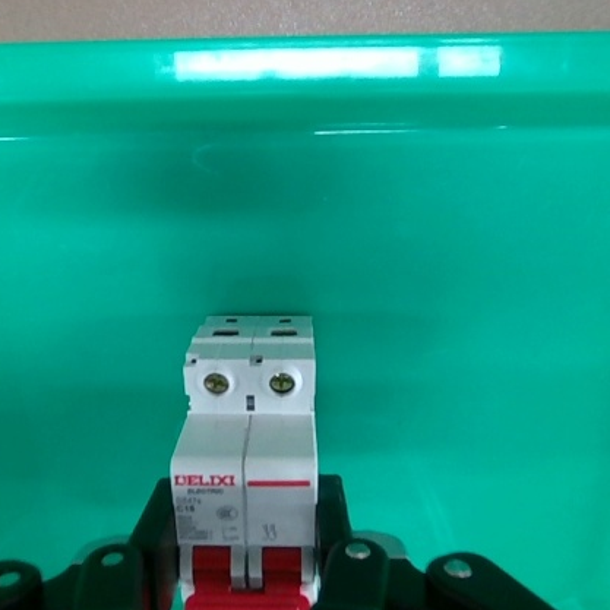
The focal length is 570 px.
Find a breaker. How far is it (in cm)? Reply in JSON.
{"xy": [245, 460], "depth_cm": 13.9}
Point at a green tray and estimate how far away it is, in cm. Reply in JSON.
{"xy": [505, 218], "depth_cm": 18.3}
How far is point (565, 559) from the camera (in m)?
0.23
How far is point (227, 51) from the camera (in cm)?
14.4
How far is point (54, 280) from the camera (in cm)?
19.1
